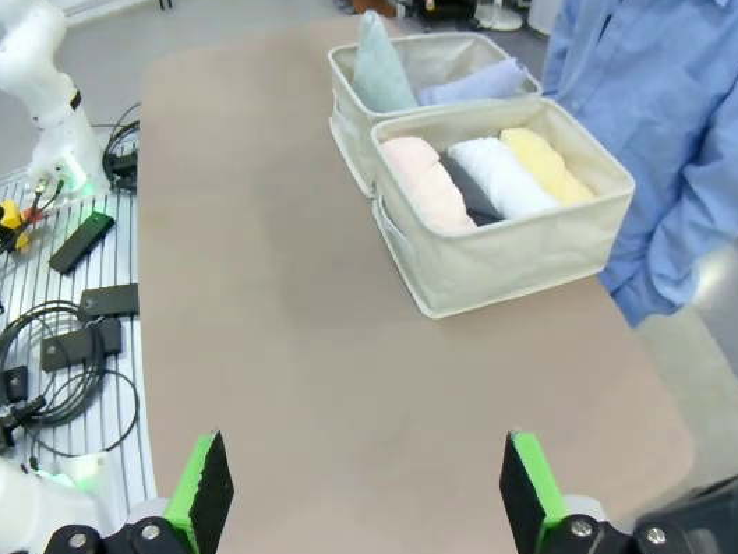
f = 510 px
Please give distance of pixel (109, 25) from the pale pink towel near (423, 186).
13.4 ft.
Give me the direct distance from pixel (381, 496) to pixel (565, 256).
1.2 ft.
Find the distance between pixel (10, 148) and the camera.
7.9 ft.
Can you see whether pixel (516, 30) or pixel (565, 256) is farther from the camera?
Pixel (516, 30).
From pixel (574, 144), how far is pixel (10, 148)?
10.0 ft.
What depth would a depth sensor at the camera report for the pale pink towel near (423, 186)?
1.9 ft.
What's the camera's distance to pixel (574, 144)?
2.1 ft.
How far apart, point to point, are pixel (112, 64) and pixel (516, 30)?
9.0 ft.
